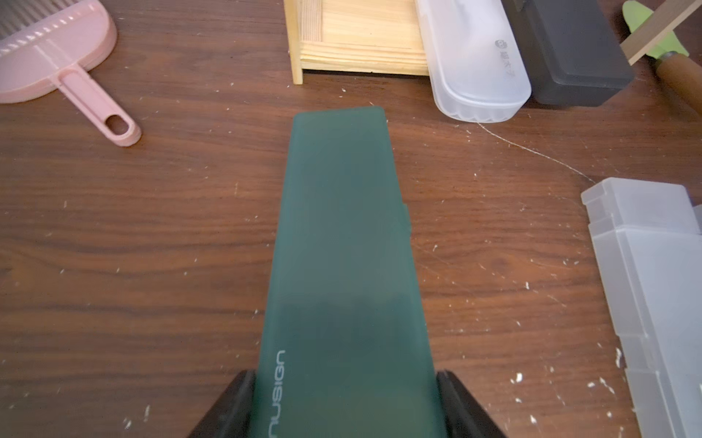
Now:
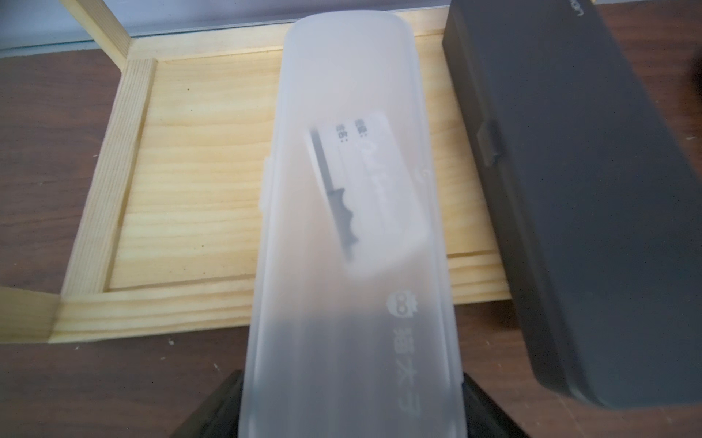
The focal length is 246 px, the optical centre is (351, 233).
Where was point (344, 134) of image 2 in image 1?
out of view
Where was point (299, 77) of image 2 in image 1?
out of view
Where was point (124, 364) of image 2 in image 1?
[323, 91]
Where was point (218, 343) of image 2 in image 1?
[374, 88]
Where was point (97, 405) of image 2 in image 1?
[312, 106]
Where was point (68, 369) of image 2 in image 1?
[291, 90]
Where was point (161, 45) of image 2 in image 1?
out of view
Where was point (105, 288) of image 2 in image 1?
[323, 41]
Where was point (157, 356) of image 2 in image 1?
[341, 90]
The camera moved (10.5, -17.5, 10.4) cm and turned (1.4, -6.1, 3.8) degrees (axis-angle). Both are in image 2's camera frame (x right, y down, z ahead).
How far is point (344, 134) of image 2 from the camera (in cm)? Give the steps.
In image 1: out of view, so can't triangulate
Depth by eye ≈ 11.9 cm
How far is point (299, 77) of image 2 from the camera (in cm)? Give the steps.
In image 1: out of view, so can't triangulate
Depth by eye ≈ 13.4 cm
